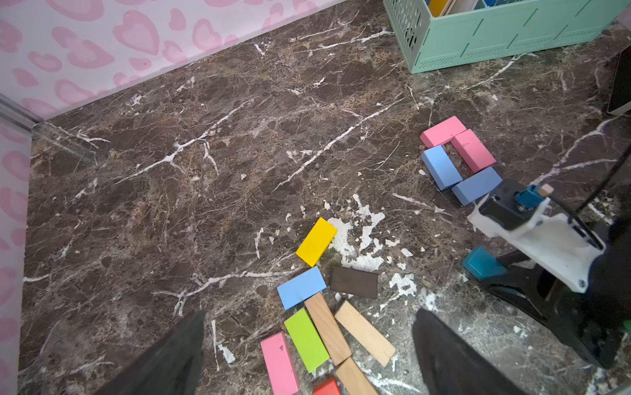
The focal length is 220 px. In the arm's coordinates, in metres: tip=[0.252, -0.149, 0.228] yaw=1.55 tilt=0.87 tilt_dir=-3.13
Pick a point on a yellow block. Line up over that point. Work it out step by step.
Yellow block: at (323, 232)
Going straight down, the gripper lands at: (315, 305)
Gap right in the picture ≈ 0.012 m
Gap up in the picture ≈ 0.086 m
Picture right, in the arm's axes = (cos(yaw), sin(yaw)) = (cos(1.55), sin(1.55)) = (0.021, 1.000)
Picture up, in the arm's axes = (-sin(yaw), cos(yaw)) = (-1.000, 0.021)
Move = gap right · picture right + gap up · picture up = 0.012 · (0.021, 1.000) + 0.086 · (-1.000, 0.021) = (-0.086, 0.014) m
New position = tip + move = (0.252, -0.149) + (-0.086, 0.014) = (0.166, -0.135) m
Length of the move = √((-0.086)² + 0.014²) = 0.087 m
Lined up already (within 0.02 m)? 0.087 ≥ 0.02, so no
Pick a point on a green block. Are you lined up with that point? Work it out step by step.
Green block: at (310, 346)
Going straight down, the gripper lands at: (315, 305)
Gap right in the picture ≈ -0.007 m
Gap up in the picture ≈ -0.042 m
Picture right, in the arm's axes = (cos(yaw), sin(yaw)) = (cos(1.55), sin(1.55)) = (0.021, 1.000)
Picture up, in the arm's axes = (-sin(yaw), cos(yaw)) = (-1.000, 0.021)
Move = gap right · picture right + gap up · picture up = -0.007 · (0.021, 1.000) + (-0.042) · (-1.000, 0.021) = (0.042, -0.008) m
New position = tip + move = (0.252, -0.149) + (0.042, -0.008) = (0.294, -0.157) m
Length of the move = √(0.042² + (-0.008)²) = 0.043 m
Lined up (within 0.02 m)? 0.043 ≥ 0.02, so no
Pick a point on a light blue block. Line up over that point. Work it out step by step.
Light blue block: at (443, 171)
Going straight down, the gripper lands at: (315, 305)
Gap right in the picture ≈ 0.194 m
Gap up in the picture ≈ 0.167 m
Picture right, in the arm's axes = (cos(yaw), sin(yaw)) = (cos(1.55), sin(1.55)) = (0.021, 1.000)
Picture up, in the arm's axes = (-sin(yaw), cos(yaw)) = (-1.000, 0.021)
Move = gap right · picture right + gap up · picture up = 0.194 · (0.021, 1.000) + 0.167 · (-1.000, 0.021) = (-0.163, 0.198) m
New position = tip + move = (0.252, -0.149) + (-0.163, 0.198) = (0.089, 0.049) m
Length of the move = √((-0.163)² + 0.198²) = 0.256 m
Lined up already (within 0.02 m)? 0.256 ≥ 0.02, so no
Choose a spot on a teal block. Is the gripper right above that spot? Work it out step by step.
Teal block: at (480, 262)
Going straight down, the gripper lands at: (315, 305)
Gap right in the picture ≈ 0.212 m
Gap up in the picture ≈ 0.045 m
Picture right, in the arm's axes = (cos(yaw), sin(yaw)) = (cos(1.55), sin(1.55)) = (0.021, 1.000)
Picture up, in the arm's axes = (-sin(yaw), cos(yaw)) = (-1.000, 0.021)
Move = gap right · picture right + gap up · picture up = 0.212 · (0.021, 1.000) + 0.045 · (-1.000, 0.021) = (-0.041, 0.213) m
New position = tip + move = (0.252, -0.149) + (-0.041, 0.213) = (0.211, 0.064) m
Length of the move = √((-0.041)² + 0.213²) = 0.217 m
Lined up (within 0.02 m)? 0.217 ≥ 0.02, so no
